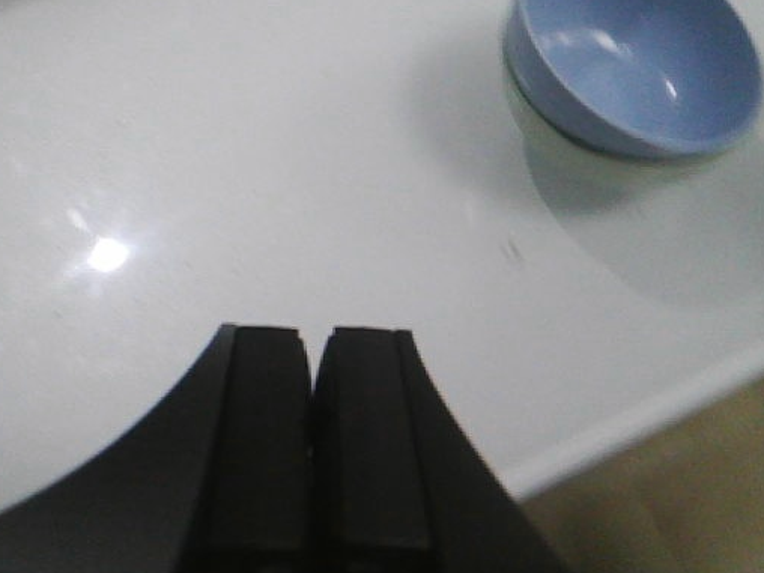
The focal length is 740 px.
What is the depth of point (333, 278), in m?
0.394
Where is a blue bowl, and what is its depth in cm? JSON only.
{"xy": [627, 50], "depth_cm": 43.8}
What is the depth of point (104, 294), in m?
0.392
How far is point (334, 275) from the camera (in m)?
0.395
